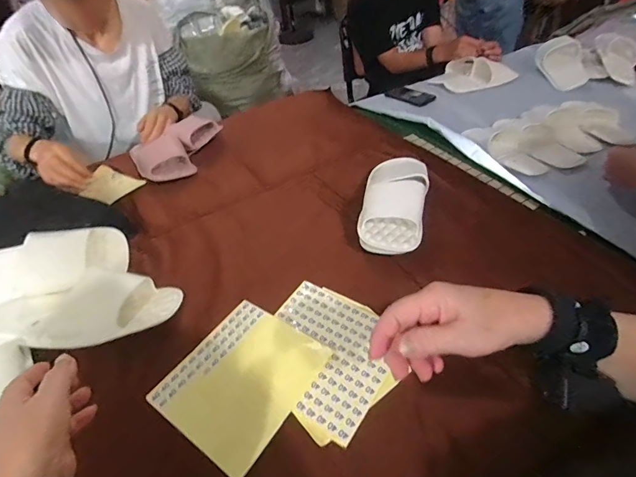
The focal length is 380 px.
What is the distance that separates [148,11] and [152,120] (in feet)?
1.097

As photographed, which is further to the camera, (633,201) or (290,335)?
(633,201)

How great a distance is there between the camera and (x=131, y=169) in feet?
2.816

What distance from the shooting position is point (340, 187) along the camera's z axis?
816 millimetres

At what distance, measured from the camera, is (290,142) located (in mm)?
884

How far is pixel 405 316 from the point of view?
1.011 feet

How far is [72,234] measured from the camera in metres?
0.602

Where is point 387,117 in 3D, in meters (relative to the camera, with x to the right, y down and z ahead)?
(0.211, -0.368, 1.154)

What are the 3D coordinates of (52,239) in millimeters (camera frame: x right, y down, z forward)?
(-413, 2, 594)

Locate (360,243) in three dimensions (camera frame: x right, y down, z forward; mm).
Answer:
(66, 8, 578)

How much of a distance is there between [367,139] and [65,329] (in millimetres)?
648

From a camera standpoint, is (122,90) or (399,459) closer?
(399,459)

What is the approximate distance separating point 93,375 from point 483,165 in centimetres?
86.6

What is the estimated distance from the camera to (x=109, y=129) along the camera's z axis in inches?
41.91

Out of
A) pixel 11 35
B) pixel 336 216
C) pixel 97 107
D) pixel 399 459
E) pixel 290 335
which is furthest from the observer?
pixel 97 107

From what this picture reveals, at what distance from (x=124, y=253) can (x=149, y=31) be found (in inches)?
29.06

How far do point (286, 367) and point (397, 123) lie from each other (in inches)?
34.78

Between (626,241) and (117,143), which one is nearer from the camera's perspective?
(626,241)

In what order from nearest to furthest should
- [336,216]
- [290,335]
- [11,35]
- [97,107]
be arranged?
[290,335] < [336,216] < [11,35] < [97,107]

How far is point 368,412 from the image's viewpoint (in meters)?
0.409

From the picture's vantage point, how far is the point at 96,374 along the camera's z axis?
0.468 meters

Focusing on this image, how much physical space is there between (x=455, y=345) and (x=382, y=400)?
15.7 centimetres

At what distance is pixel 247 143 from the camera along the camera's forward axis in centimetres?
90.2
